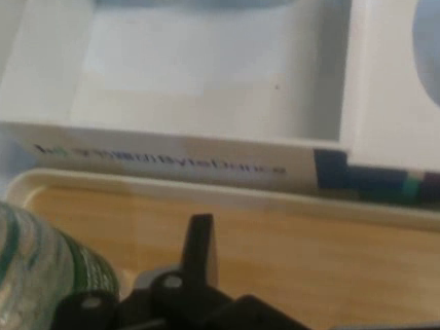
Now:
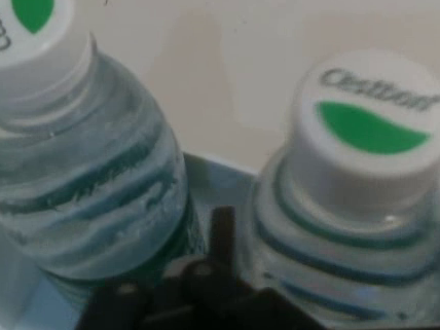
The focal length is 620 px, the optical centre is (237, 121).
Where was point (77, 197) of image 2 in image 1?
out of view
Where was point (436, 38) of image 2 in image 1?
out of view
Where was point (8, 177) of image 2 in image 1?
out of view
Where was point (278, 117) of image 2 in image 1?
out of view
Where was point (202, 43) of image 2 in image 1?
out of view
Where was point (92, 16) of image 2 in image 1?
out of view
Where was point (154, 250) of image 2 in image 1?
out of view
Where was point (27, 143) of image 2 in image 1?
out of view
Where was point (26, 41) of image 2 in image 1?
out of view
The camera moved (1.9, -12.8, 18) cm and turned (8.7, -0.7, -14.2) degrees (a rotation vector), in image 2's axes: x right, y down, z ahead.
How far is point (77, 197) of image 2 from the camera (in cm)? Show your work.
Same point in image 1: out of view, so can't triangulate
Estimated depth ≈ 17.4 cm
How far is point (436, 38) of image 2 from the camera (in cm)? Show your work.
Same point in image 1: out of view, so can't triangulate
Estimated depth ≈ 37.9 cm
